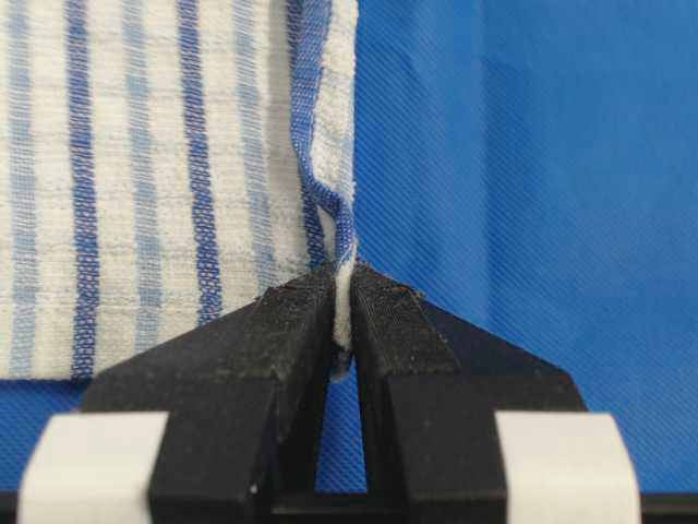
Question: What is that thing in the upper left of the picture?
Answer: It's a white woven towel with light and dark blue stripes.

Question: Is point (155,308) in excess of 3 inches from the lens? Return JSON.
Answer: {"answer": true}

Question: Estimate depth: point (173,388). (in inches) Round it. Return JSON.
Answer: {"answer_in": 3}

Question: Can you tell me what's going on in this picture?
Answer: A black two-fingered gripper is pinching the edge of a white towel with blue stripes, which lies on a bright blue textured surface.

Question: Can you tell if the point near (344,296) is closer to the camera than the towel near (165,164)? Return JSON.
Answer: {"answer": true}

